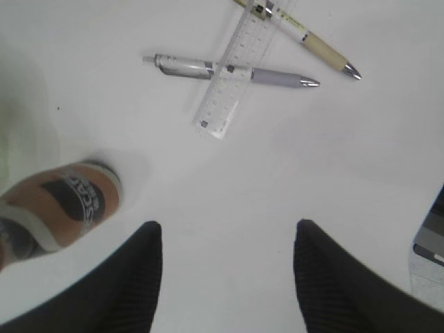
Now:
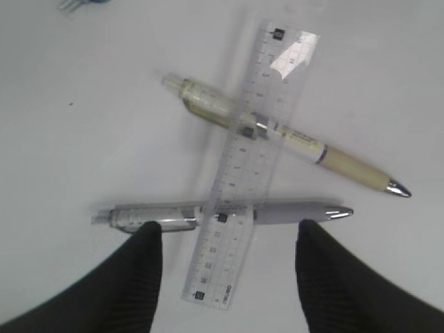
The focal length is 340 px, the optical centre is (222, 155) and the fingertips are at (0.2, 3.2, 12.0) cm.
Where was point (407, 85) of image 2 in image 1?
out of view
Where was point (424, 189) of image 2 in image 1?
[370, 74]
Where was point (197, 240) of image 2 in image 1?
[210, 83]
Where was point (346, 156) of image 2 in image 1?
[321, 41]
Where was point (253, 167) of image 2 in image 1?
[258, 36]
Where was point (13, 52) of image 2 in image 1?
out of view
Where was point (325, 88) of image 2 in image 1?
out of view
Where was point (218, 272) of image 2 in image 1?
[220, 109]
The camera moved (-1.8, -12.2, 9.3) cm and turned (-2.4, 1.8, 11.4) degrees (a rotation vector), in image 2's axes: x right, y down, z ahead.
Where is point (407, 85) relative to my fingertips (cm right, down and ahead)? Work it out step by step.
Match in image 1: out of view, so can't triangulate
Depth ≈ 17.9 cm
Right of the camera ≈ 9.6 cm
Down from the camera ≈ -3.6 cm
Offset = (right, down, depth) − fingertips = (9.6, -3.6, 17.9) − (0.2, 3.2, 12.0) = (9.4, -6.8, 5.9) cm
Between the fingers? no
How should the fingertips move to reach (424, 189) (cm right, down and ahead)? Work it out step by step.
Match in image 1: (370, 74)
Lens distortion: small
Without the rotation = (370, 74) rotated by (2.4, -1.8, -11.4) degrees = (339, 33)
Parallax in y = 33 − 189 = -156 px
Pixels from centre = 33 − 155 = -122 px
Depth = (focal length × move down − pixels from centre × move ahead) ÷ parallax = (340 × (-12.2) − (-122) × 9.3) ÷ (-156) = (-4148 − (-1134.6)) ÷ (-156) = -3013.4 ÷ (-156) = 19.3 cm
Right of the camera = (x − centre x) × depth ÷ focal length = (424 − 222) × 19.3 ÷ 340 = 11.5 cm
Down from the camera = (y − centre y) × depth ÷ focal length = (189 − 155) × 19.3 ÷ 340 = 1.9 cm
Offset = (right, down, depth) − fingertips = (11.5, 1.9, 19.3) − (0.2, 3.2, 12.0) = (11.3, -1.3, 7.3) cm
Between the fingers? no
